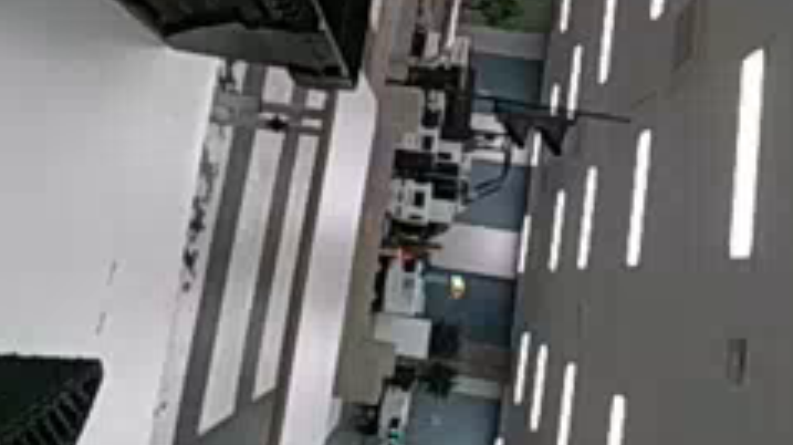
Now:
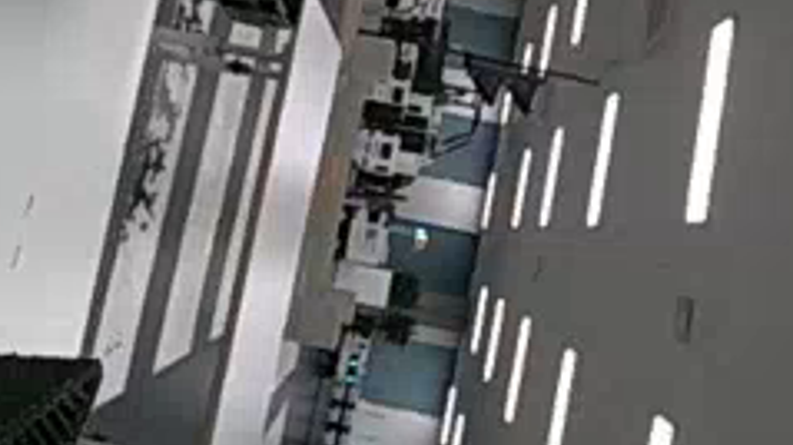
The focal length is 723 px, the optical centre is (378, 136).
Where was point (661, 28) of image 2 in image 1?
[690, 62]
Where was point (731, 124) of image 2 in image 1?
[770, 155]
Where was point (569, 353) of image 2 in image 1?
[617, 399]
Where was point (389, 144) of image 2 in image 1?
[422, 192]
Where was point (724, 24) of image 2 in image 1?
[755, 55]
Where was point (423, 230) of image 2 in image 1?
[459, 278]
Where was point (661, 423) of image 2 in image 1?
out of view
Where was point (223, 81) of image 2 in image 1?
[259, 138]
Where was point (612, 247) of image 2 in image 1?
[654, 286]
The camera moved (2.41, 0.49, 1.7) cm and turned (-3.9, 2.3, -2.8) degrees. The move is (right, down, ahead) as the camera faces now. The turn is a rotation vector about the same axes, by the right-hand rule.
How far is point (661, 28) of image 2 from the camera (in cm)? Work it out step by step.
In image 1: (690, 62)
Lens distortion: small
With the camera's turn undone = (690, 62) rotated by (3.9, -2.3, 2.8) degrees = (663, 28)
Disparity in x = 663 − 661 = 2 px, too small to triangulate
Depth ≈ 592.3 cm
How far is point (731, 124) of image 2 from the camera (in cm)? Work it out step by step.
In image 1: (770, 155)
Lens distortion: small
With the camera's turn undone = (770, 155) rotated by (3.9, -2.3, 2.8) degrees = (733, 124)
Disparity in x = 733 − 731 = 2 px, too small to triangulate
Depth ≈ 419.7 cm
